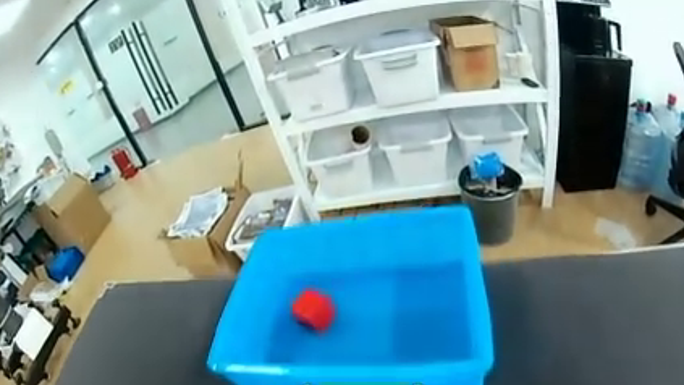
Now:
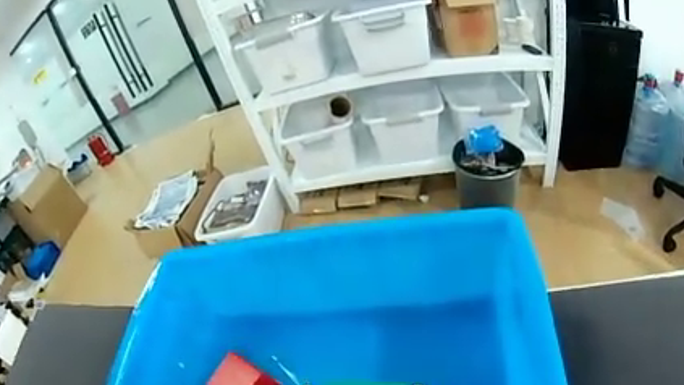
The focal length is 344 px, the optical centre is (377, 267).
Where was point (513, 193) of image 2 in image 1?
[512, 213]
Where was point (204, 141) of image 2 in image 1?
[232, 160]
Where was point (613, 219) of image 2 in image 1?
[606, 236]
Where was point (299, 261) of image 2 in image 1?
[352, 237]
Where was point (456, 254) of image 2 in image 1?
[439, 234]
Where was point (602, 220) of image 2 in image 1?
[595, 238]
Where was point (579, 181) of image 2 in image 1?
[576, 202]
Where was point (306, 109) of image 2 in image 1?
[329, 135]
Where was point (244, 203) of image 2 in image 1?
[271, 218]
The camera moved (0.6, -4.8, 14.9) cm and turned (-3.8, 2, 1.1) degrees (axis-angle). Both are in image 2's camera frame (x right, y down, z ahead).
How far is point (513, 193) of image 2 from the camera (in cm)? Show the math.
In image 1: (512, 213)
Lens distortion: too large to triangulate
Depth ≈ 109.9 cm
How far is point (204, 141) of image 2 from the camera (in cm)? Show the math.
In image 1: (232, 160)
Lens distortion: too large to triangulate
Depth ≈ 230.6 cm
